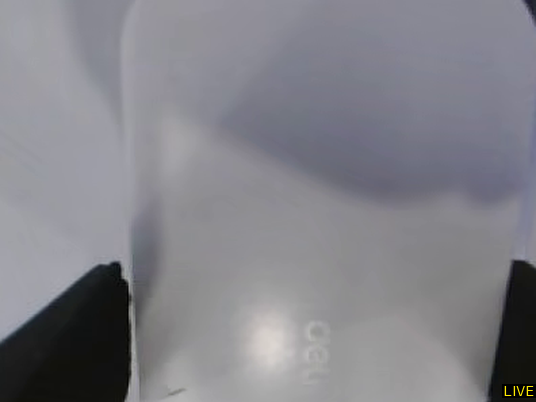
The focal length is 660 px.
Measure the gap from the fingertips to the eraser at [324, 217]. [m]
About 0.023 metres from the eraser at [324, 217].
